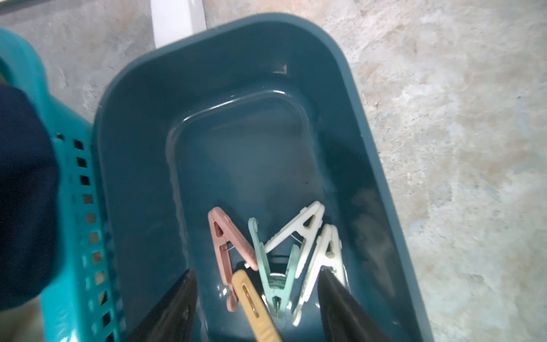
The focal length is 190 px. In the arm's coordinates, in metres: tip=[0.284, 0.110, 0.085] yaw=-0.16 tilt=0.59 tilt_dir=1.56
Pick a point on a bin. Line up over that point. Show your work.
Bin: pixel (236, 73)
Spot straight below the gripper: (270, 247)
Gap right in the picture ≈ -0.027 m
Gap up in the picture ≈ 0.132 m
Picture right, in the arm's axes = (cos(yaw), sin(yaw)) = (cos(-0.16), sin(-0.16)) = (0.987, -0.159)
Picture up, in the arm's axes = (-sin(yaw), cos(yaw)) = (0.159, 0.987)
Move = gap right · picture right + gap up · picture up = -0.027 · (0.987, -0.159) + 0.132 · (0.159, 0.987) = (-0.006, 0.135) m
New position = tip + move = (0.284, 0.110) + (-0.006, 0.135) = (0.278, 0.245) m
Distance to move = √((-0.006)² + 0.135²) = 0.135 m
Lined up already (within 0.02 m)? 0.135 ≥ 0.02, so no
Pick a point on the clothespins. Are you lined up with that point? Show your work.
Clothespins: pixel (261, 257)
Spot straight below the gripper: (270, 247)
Gap right in the picture ≈ -0.007 m
Gap up in the picture ≈ -0.007 m
Picture right, in the arm's axes = (cos(yaw), sin(yaw)) = (cos(-0.16), sin(-0.16)) = (0.987, -0.159)
Picture up, in the arm's axes = (-sin(yaw), cos(yaw)) = (0.159, 0.987)
Move = gap right · picture right + gap up · picture up = -0.007 · (0.987, -0.159) + (-0.007) · (0.159, 0.987) = (-0.008, -0.006) m
New position = tip + move = (0.284, 0.110) + (-0.008, -0.006) = (0.276, 0.104) m
Distance to move = √((-0.008)² + (-0.006)²) = 0.010 m
Lined up (within 0.02 m)? 0.010 < 0.02, so yes
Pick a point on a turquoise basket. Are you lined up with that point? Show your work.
Turquoise basket: pixel (73, 236)
Spot straight below the gripper: (270, 247)
Gap right in the picture ≈ -0.088 m
Gap up in the picture ≈ 0.020 m
Picture right, in the arm's axes = (cos(yaw), sin(yaw)) = (cos(-0.16), sin(-0.16)) = (0.987, -0.159)
Picture up, in the arm's axes = (-sin(yaw), cos(yaw)) = (0.159, 0.987)
Move = gap right · picture right + gap up · picture up = -0.088 · (0.987, -0.159) + 0.020 · (0.159, 0.987) = (-0.084, 0.034) m
New position = tip + move = (0.284, 0.110) + (-0.084, 0.034) = (0.200, 0.144) m
Distance to move = √((-0.084)² + 0.034²) = 0.091 m
Lined up (within 0.02 m)? 0.091 ≥ 0.02, so no
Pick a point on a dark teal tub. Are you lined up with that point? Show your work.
Dark teal tub: pixel (142, 118)
Spot straight below the gripper: (270, 247)
Gap right in the picture ≈ -0.101 m
Gap up in the picture ≈ 0.095 m
Picture right, in the arm's axes = (cos(yaw), sin(yaw)) = (cos(-0.16), sin(-0.16)) = (0.987, -0.159)
Picture up, in the arm's axes = (-sin(yaw), cos(yaw)) = (0.159, 0.987)
Move = gap right · picture right + gap up · picture up = -0.101 · (0.987, -0.159) + 0.095 · (0.159, 0.987) = (-0.085, 0.110) m
New position = tip + move = (0.284, 0.110) + (-0.085, 0.110) = (0.199, 0.220) m
Distance to move = √((-0.085)² + 0.110²) = 0.139 m
Lined up (within 0.02 m)? 0.139 ≥ 0.02, so no
